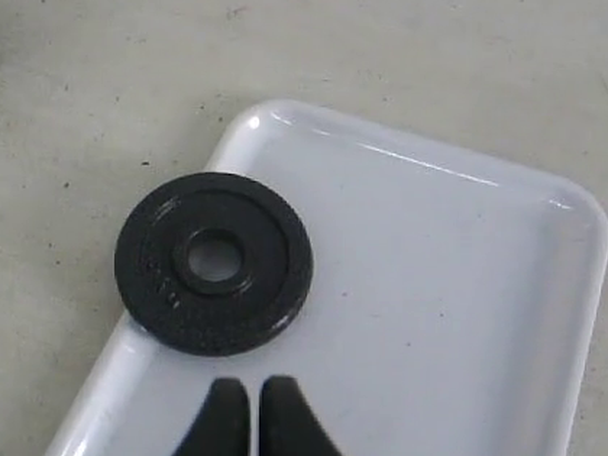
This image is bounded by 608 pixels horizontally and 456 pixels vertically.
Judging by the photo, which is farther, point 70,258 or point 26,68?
point 26,68

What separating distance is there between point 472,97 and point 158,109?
174 mm

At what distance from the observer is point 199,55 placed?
41.8cm

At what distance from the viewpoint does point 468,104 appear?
40.0cm

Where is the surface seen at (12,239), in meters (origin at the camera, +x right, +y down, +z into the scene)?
(-0.147, 0.006, 0.354)

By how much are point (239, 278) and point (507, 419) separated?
0.427 feet

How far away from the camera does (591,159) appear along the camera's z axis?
1.248 feet

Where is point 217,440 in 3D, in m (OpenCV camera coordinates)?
(-0.011, 0.028, 0.092)

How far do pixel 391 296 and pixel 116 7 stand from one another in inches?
9.86

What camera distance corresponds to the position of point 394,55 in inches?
16.48

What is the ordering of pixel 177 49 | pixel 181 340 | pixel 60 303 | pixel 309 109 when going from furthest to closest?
pixel 177 49 > pixel 309 109 > pixel 60 303 > pixel 181 340

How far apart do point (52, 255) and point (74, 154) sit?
6.2 cm

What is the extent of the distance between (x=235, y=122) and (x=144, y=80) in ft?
0.221

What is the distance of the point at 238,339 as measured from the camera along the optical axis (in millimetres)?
308

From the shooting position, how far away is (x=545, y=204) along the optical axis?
1.195ft

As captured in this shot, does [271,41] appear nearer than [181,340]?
No

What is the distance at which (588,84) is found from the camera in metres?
0.407

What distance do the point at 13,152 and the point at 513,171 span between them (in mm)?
265

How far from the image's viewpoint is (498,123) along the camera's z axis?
1.288ft

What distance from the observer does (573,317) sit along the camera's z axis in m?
0.332

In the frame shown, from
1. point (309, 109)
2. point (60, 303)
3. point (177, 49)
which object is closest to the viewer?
point (60, 303)

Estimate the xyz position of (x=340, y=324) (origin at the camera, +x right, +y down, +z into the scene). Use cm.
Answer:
(1.7, 4.5, 33.1)

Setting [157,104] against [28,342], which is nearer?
[28,342]
